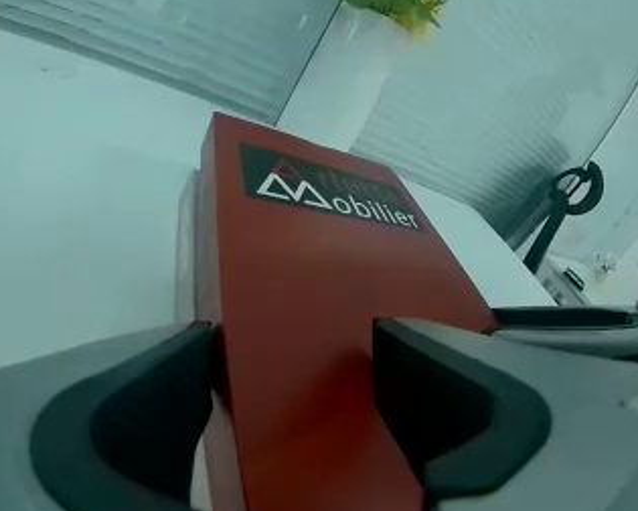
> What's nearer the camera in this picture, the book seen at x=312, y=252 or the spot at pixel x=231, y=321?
spot at pixel x=231, y=321
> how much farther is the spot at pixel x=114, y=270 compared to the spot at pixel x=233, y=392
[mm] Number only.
103
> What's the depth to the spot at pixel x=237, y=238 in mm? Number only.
112
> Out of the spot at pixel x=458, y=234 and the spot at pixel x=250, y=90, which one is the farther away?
spot at pixel x=458, y=234
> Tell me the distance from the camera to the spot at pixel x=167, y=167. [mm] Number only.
283
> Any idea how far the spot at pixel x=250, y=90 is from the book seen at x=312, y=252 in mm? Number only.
440
